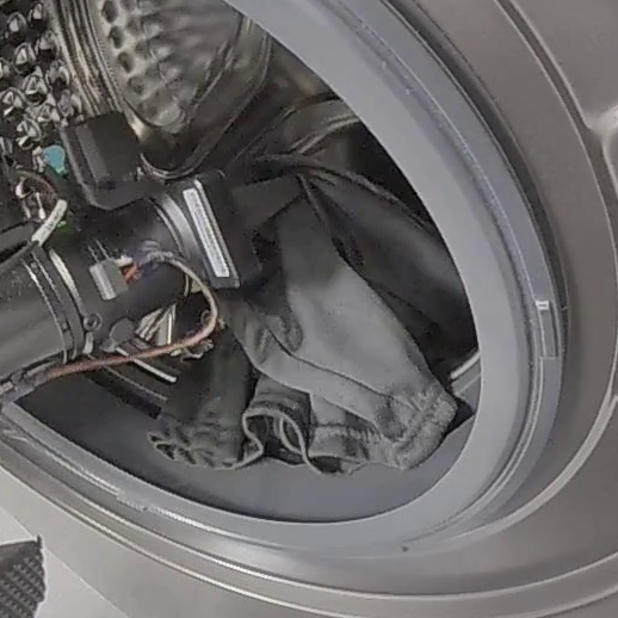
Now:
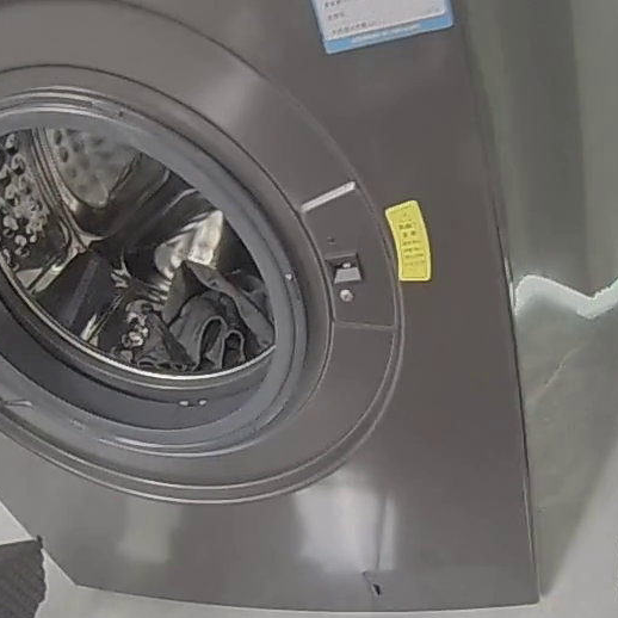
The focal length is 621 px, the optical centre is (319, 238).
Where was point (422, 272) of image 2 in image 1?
out of view
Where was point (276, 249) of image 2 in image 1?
[515, 233]
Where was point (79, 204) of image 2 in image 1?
[144, 127]
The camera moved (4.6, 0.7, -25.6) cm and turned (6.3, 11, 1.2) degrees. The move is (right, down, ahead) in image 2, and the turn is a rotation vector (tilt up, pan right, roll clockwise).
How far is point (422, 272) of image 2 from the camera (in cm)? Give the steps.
In image 1: out of view, so can't triangulate
Depth ≈ 38.7 cm
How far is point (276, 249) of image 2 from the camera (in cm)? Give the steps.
In image 1: (515, 233)
Lens distortion: small
Corrected for the turn = (515, 233) rotated by (-6.3, -11, -1.2) degrees = (391, 298)
Parallax in x = 391 − 276 = 115 px
Pixels from centre = 391 − 319 = 72 px
Depth = (focal length × move right − pixels from centre × move ahead) / parallax = (621 × 4.6 − 72 × (-25.6)) / 115 = (2856.6 − (-1843.2)) / 115 = 4699.8 / 115 = 40.9 cm
